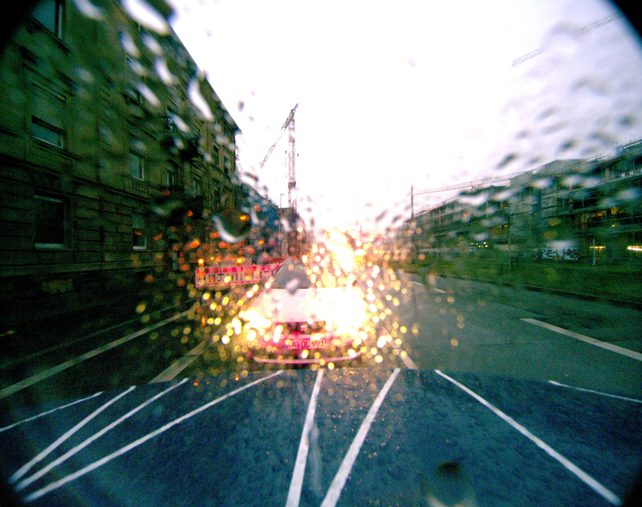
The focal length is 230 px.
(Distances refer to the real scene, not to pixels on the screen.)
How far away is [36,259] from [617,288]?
2187 centimetres

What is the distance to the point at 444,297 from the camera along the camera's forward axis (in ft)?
25.4

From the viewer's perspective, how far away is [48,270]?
7749mm

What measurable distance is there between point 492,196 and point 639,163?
1062 inches

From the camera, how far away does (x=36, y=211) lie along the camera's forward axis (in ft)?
25.2

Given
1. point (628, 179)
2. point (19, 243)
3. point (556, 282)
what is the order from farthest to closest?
point (628, 179) → point (556, 282) → point (19, 243)

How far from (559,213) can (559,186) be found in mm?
5532

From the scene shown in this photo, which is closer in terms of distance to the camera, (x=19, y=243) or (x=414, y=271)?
(x=19, y=243)

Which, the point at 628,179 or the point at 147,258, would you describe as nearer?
the point at 147,258

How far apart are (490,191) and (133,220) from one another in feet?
259

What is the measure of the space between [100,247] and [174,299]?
4.00 meters

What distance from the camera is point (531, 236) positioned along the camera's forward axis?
5052 centimetres

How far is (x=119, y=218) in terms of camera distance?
10351mm

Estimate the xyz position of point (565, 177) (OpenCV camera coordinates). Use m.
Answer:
(46.49, -15.04, 43.11)

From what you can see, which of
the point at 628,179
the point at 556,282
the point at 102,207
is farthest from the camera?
the point at 628,179

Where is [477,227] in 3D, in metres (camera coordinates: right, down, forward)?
(45.39, -8.23, 65.87)

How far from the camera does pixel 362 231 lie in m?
67.1

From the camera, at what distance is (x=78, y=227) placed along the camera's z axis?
8.69 m

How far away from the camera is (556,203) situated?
148 feet

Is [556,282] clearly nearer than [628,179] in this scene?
Yes

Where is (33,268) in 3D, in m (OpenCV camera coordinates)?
(-9.43, 0.42, 7.36)

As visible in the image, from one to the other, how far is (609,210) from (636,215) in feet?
18.3

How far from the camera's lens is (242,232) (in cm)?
2497
